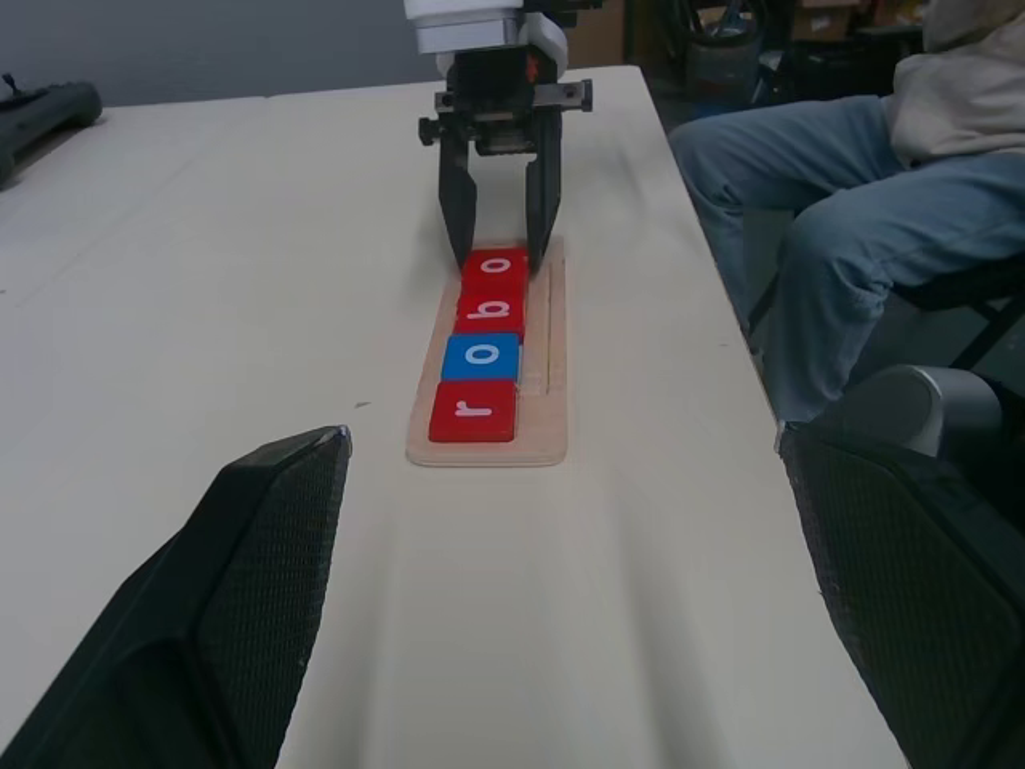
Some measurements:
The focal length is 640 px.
**Question:** Given a 6 cm finger opening, is the blue block located at (474,356) narrow enough?
**Answer:** yes

**Question:** the spot where the blue block located at (474,356) is: what camera-relative move (left/right, up/down, forward/back) gets the pale wooden tray located at (542,436) there?
**Answer:** left 2.6 cm, up 3.1 cm, forward 3.0 cm

